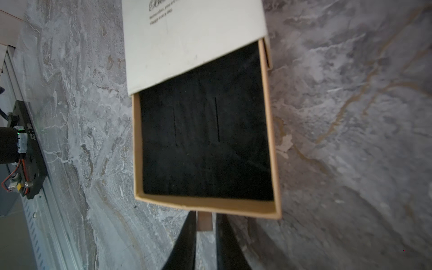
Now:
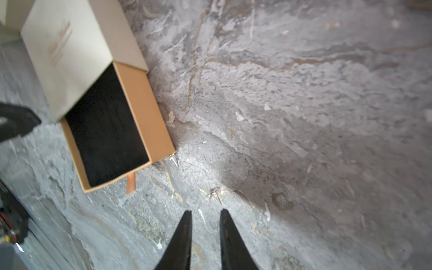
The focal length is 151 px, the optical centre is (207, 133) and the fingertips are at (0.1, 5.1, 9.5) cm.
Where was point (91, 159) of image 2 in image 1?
[155, 157]
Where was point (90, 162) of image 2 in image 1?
[152, 160]
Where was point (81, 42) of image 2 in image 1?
[211, 0]
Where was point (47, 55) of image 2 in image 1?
[147, 7]
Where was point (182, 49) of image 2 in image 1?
[348, 53]
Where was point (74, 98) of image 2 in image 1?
[170, 72]
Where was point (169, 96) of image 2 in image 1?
[295, 113]
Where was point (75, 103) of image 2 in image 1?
[166, 79]
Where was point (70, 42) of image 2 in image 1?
out of view
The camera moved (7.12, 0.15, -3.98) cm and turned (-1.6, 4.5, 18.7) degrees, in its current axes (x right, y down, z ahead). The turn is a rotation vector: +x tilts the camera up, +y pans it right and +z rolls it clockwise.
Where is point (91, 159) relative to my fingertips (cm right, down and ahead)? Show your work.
Same point in image 1: (155, 157)
Lens distortion: small
Without the rotation = (155, 157) rotated by (1.6, -4.5, -18.7) degrees = (152, 171)
Disparity in x = 152 − 91 = 61 px
Pixels from centre = 152 − 207 = -55 px
Depth = (focal length × move right − pixels from centre × move ahead) / disparity = (151 × 7.12 − (-55) × (-3.98)) / 61 = (1075.12 − 218.9) / 61 = 856.22 / 61 = 14.0 cm
Right of the camera = (x − centre x) × depth / focal length = (91 − 207) × 14.0 / 151 = -10.8 cm
Down from the camera = (y − centre y) × depth / focal length = (159 − 133) × 14.0 / 151 = 2.4 cm
Offset = (right, down, depth) − fingertips = (-10.8, 2.4, 14.0) − (0.1, 5.1, 9.5) = (-10.9, -2.7, 4.5) cm
Between the fingers? no
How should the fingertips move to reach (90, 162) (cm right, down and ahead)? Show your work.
Same point in image 1: (152, 160)
Lens distortion: small
Without the rotation = (152, 160) rotated by (1.6, -4.5, -18.7) degrees = (150, 175)
Disparity in x = 150 − 90 = 60 px
Pixels from centre = 150 − 207 = -57 px
Depth = (focal length × move right − pixels from centre × move ahead) / disparity = (151 × 7.12 − (-57) × (-3.98)) / 60 = (1075.12 − 226.86) / 60 = 848.26 / 60 = 14.1 cm
Right of the camera = (x − centre x) × depth / focal length = (90 − 207) × 14.1 / 151 = -10.9 cm
Down from the camera = (y − centre y) × depth / focal length = (162 − 133) × 14.1 / 151 = 2.7 cm
Offset = (right, down, depth) − fingertips = (-10.9, 2.7, 14.1) − (0.1, 5.1, 9.5) = (-11.0, -2.4, 4.6) cm
Between the fingers? no
